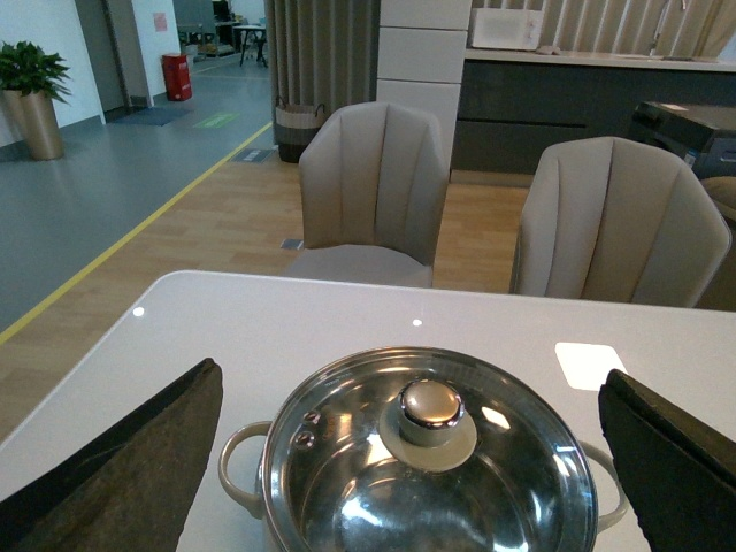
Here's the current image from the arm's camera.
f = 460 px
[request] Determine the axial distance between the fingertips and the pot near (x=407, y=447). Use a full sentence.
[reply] To be level with the pot near (x=407, y=447), the gripper must still advance 14.6 cm.
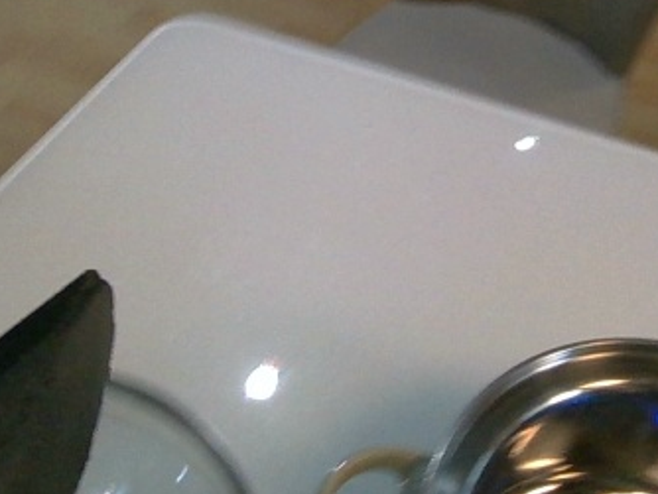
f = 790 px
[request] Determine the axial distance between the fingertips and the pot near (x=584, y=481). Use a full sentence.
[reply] To be level with the pot near (x=584, y=481), the gripper must still advance 15.3 cm.
